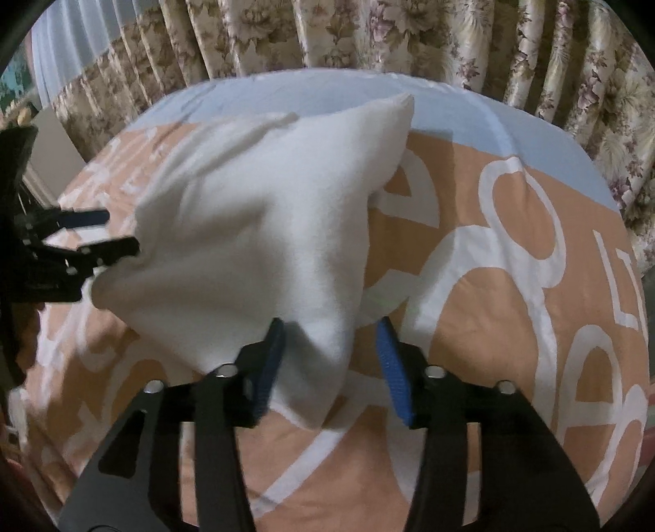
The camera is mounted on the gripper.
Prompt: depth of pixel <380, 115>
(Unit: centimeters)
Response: 17.2

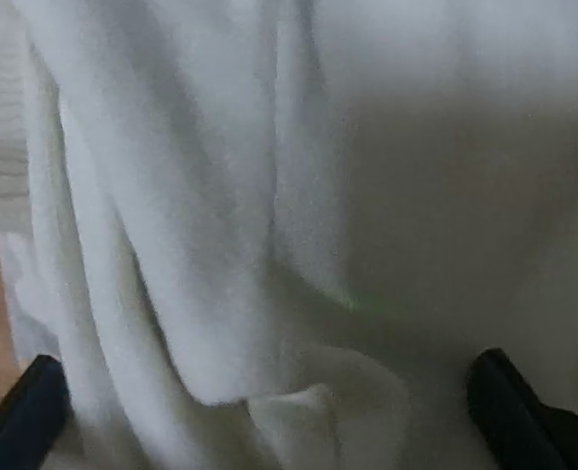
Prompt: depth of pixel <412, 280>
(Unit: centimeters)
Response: 11.0

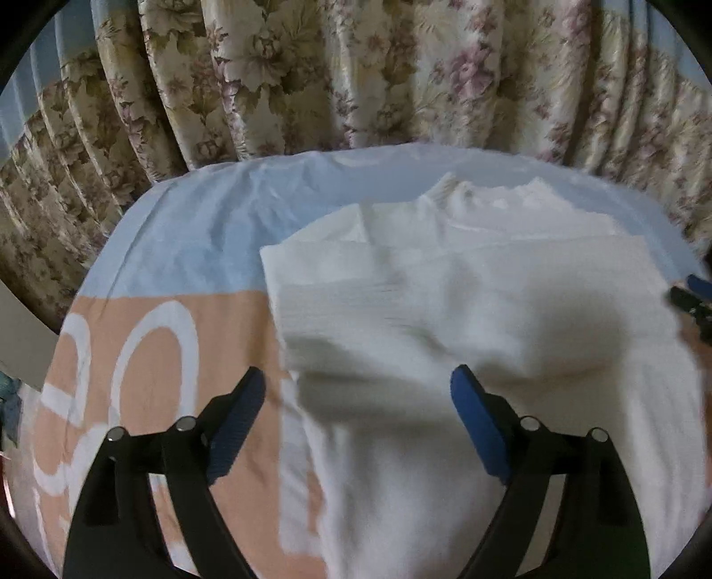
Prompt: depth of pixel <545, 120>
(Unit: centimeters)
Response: 38.8

